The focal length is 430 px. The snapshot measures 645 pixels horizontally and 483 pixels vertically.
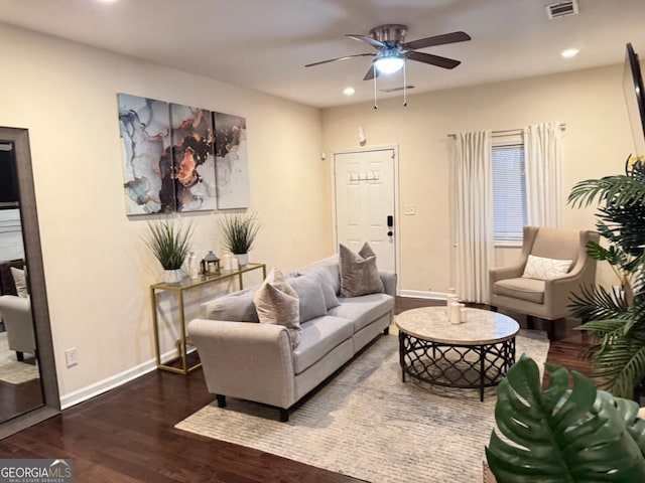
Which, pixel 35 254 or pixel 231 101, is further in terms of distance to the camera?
pixel 231 101

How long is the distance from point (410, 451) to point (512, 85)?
453 centimetres

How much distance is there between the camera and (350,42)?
3.57 metres

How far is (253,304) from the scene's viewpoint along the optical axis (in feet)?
9.95

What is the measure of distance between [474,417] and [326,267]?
1.97m

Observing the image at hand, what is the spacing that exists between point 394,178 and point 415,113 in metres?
0.92

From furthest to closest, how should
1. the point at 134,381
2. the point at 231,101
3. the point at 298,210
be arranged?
the point at 298,210 → the point at 231,101 → the point at 134,381

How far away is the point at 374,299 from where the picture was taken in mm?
4172

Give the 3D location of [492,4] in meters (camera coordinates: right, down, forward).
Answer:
(1.15, -1.61, 2.93)

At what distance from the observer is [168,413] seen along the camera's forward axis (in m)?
3.02

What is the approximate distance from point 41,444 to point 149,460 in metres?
0.79

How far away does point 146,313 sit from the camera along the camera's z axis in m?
3.84

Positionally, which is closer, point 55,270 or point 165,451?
point 165,451

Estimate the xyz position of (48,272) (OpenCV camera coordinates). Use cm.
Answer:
(-195, 22, 308)

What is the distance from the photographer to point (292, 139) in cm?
592

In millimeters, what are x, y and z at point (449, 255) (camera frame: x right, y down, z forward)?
(1706, 182, 5777)

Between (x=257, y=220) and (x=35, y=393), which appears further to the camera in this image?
(x=257, y=220)

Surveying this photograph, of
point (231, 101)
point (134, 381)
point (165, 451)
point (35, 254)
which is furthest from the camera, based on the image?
point (231, 101)

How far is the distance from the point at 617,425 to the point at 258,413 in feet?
8.58

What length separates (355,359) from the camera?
3.81 m

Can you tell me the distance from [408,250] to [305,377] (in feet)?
11.5

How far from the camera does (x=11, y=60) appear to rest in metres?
2.85

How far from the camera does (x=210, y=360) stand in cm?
297
